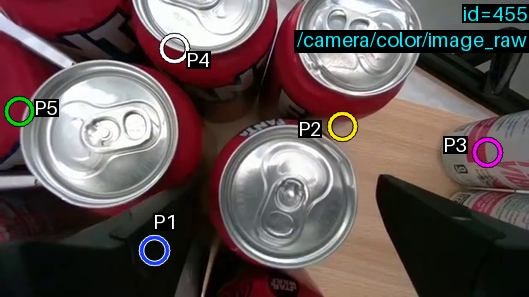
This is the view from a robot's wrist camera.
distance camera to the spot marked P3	19.3 cm
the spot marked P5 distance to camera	10.1 cm
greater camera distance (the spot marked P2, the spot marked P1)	the spot marked P2
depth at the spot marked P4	10.2 cm
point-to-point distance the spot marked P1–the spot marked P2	19.8 cm
